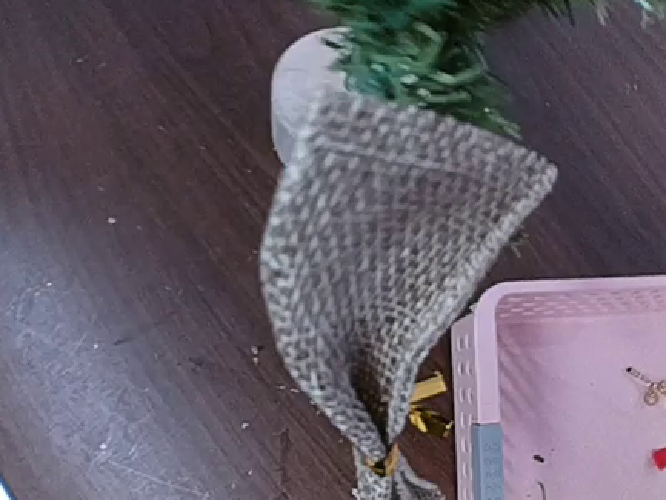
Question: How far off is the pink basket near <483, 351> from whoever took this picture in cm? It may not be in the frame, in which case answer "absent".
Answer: 22.6 cm, roughly.

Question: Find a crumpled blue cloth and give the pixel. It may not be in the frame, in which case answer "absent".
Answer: absent

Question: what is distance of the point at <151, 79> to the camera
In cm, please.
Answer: It's roughly 33.6 cm from the lens.

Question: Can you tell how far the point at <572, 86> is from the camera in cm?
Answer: The camera is 37.0 cm from the point at <572, 86>.

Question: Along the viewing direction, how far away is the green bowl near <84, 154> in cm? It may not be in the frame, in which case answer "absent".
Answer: absent

